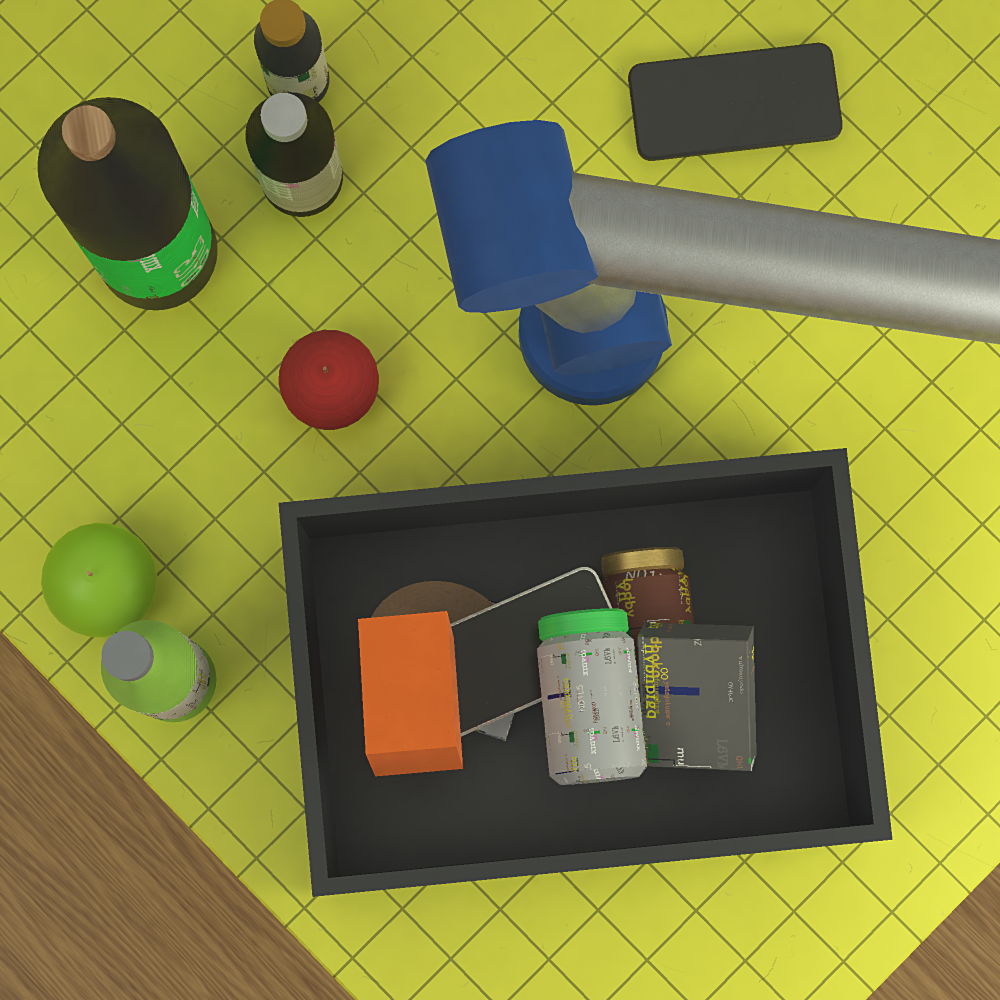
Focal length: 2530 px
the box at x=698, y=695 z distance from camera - 5 feet
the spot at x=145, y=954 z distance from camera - 8 feet
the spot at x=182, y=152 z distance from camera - 6 feet
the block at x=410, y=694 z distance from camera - 5 feet
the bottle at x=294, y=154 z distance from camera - 6 feet
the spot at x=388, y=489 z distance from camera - 6 feet
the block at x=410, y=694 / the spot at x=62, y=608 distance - 1 foot
